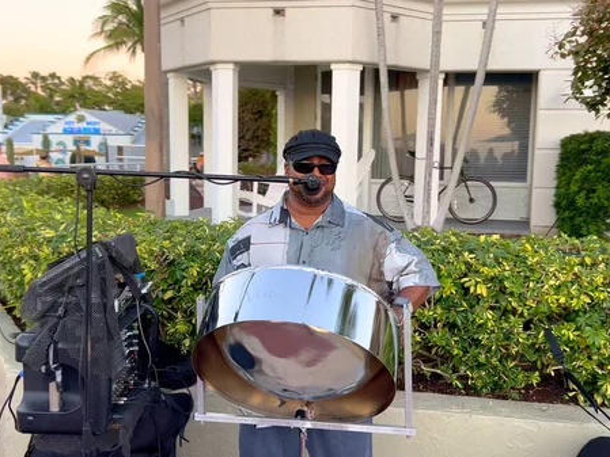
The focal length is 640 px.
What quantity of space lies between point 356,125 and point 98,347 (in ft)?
18.5

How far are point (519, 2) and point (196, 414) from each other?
7.42m

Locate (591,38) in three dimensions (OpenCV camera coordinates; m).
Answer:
(1.83, -1.21, 4.07)

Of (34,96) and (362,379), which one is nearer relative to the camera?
(362,379)

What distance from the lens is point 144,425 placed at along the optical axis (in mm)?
2076

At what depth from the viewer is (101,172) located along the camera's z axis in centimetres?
173

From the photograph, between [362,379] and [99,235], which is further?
[99,235]

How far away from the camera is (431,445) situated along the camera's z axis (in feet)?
8.63

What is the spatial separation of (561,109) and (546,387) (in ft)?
20.2

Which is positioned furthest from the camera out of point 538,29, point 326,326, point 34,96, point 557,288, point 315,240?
point 34,96

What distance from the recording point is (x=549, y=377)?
2.81m

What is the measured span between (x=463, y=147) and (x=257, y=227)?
3453mm

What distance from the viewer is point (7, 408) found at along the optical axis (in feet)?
9.37

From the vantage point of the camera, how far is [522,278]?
2634 millimetres

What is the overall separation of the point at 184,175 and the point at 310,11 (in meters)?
5.72

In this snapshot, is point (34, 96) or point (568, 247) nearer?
point (568, 247)

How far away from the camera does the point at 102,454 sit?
2054 mm

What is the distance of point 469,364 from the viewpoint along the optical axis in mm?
2750

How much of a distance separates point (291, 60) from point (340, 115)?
842 millimetres

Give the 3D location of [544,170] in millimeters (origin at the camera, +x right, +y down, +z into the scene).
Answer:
(3118, -762, 8341)

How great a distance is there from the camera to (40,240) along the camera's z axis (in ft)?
11.0

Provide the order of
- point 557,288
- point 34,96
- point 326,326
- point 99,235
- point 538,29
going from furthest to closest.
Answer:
point 34,96, point 538,29, point 99,235, point 557,288, point 326,326

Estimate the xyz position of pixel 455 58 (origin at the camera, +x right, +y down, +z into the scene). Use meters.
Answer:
(1.88, -2.12, 7.99)
